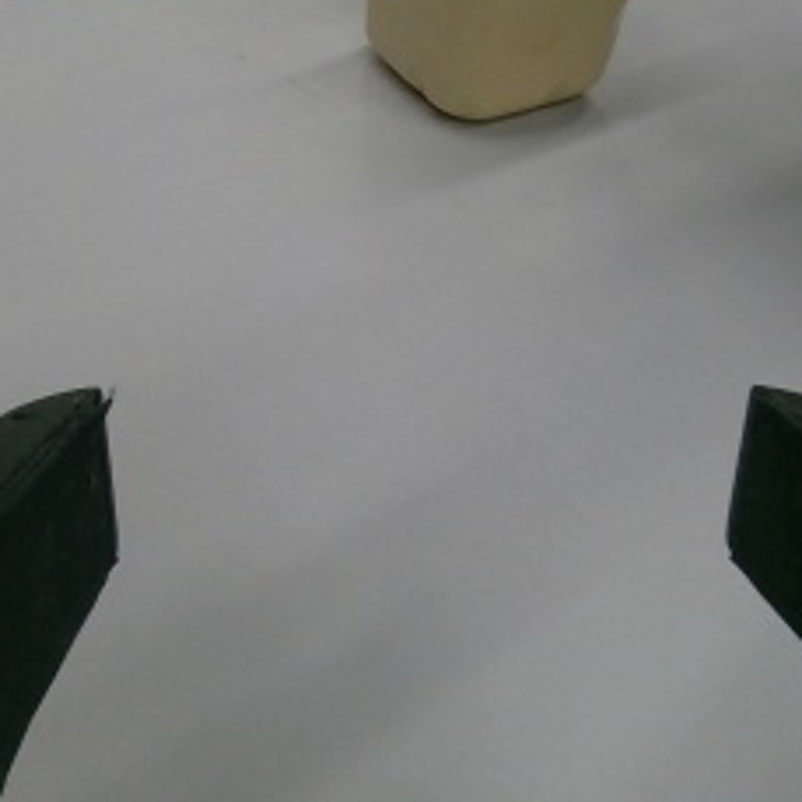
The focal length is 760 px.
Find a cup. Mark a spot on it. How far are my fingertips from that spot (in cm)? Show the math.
Where the fingertips would meet: at (408, 432), depth ≈ 11.4 cm
Cup: at (499, 29), depth ≈ 26.2 cm
Forward = object depth − fingertip depth = 26.2 − 11.4 = 14.8 cm
Right of the fingertips ≈ 4.4 cm
Down from the fingertips ≈ -12.9 cm
Straight-line distance = √(forward² + right² + down²) = √(14.8² + 4.4² + (-12.9)²) = 20.1 cm
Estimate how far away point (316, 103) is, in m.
0.30
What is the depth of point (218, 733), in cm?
15.1
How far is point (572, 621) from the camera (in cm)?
17.1
